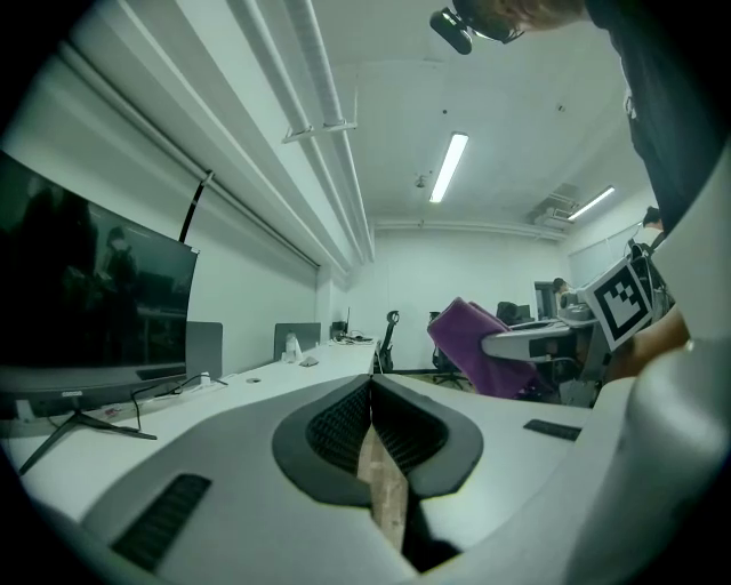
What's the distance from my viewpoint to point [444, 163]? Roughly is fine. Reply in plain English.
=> Roughly 6 feet.
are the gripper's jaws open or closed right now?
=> the jaws look closed or nearly so, with their tips meeting.
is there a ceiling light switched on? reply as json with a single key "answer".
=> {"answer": "yes"}
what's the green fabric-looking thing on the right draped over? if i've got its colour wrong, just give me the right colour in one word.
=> purple
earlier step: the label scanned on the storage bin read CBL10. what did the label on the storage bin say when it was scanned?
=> the storage bin's label read CBL10.
